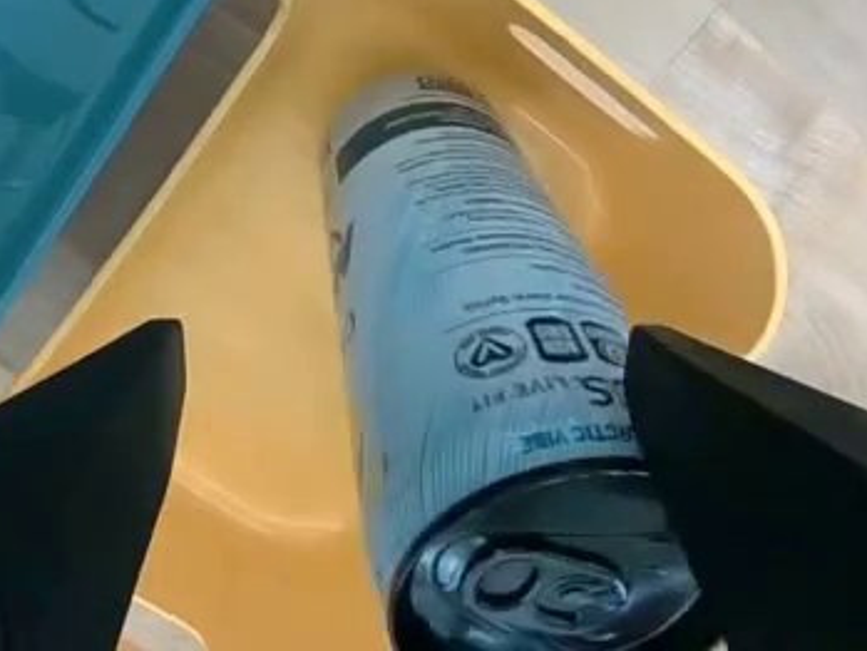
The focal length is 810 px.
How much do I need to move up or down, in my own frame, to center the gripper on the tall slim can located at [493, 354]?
Nudge it 0.006 m down.
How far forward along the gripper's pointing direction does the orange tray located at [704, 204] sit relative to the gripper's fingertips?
Approx. 0.092 m.
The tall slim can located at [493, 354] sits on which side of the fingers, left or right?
Right for the tall slim can located at [493, 354].
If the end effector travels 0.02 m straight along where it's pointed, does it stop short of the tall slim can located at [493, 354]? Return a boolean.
False
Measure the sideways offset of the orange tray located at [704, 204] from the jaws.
Should be 0.081 m right.
